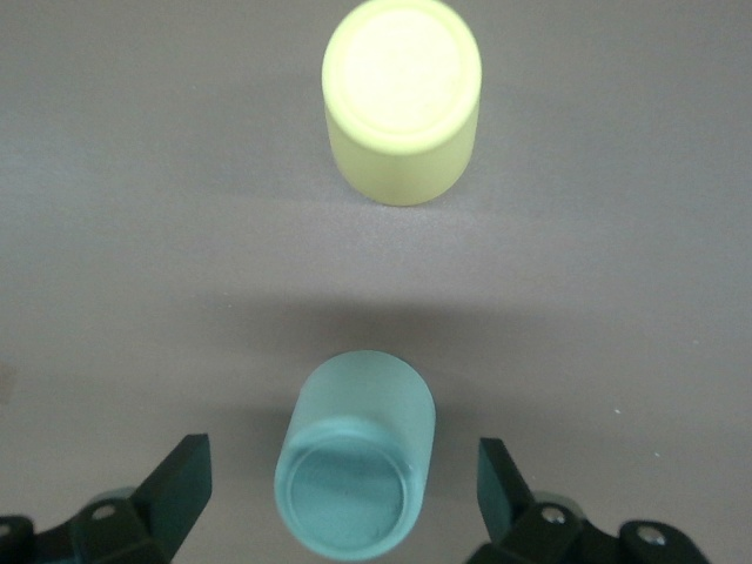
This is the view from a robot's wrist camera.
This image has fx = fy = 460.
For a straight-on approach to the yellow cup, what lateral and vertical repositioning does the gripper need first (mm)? right 19, up 133
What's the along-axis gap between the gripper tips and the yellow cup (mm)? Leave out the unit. 9
